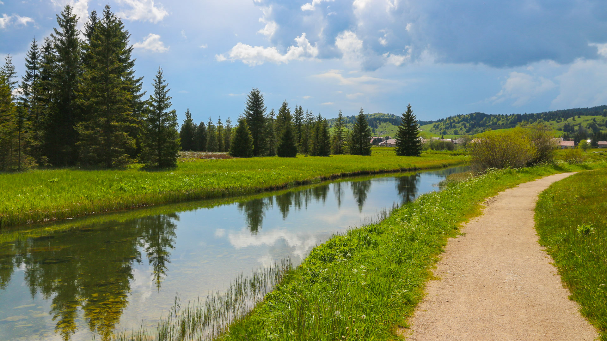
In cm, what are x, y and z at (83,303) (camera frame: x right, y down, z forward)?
(-531, 321, 749)

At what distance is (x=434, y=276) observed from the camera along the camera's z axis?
22.5 feet

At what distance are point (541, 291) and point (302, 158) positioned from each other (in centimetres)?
5276

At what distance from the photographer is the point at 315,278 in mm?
7117

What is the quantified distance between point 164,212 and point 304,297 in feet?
47.1

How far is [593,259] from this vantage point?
6.66m

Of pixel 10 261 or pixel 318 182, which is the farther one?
pixel 318 182

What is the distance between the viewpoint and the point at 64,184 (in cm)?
1830

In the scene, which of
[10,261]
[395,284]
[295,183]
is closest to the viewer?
[395,284]

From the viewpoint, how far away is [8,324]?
6.59 m

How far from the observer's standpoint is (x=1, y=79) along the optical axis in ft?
95.3

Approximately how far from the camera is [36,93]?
36031 mm

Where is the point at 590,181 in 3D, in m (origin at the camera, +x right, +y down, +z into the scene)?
(17.40, 0.64, 18.80)

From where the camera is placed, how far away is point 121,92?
106 ft

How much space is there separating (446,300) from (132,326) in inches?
251

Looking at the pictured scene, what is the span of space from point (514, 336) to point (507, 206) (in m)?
12.1

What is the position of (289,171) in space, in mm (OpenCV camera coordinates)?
(-1486, 120, 33531)

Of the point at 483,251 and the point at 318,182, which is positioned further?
the point at 318,182

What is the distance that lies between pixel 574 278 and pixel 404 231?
4152 mm

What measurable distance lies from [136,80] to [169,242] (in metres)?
39.9

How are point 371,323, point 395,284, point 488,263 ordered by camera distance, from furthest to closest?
1. point 488,263
2. point 395,284
3. point 371,323

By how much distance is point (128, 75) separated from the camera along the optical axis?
142 ft
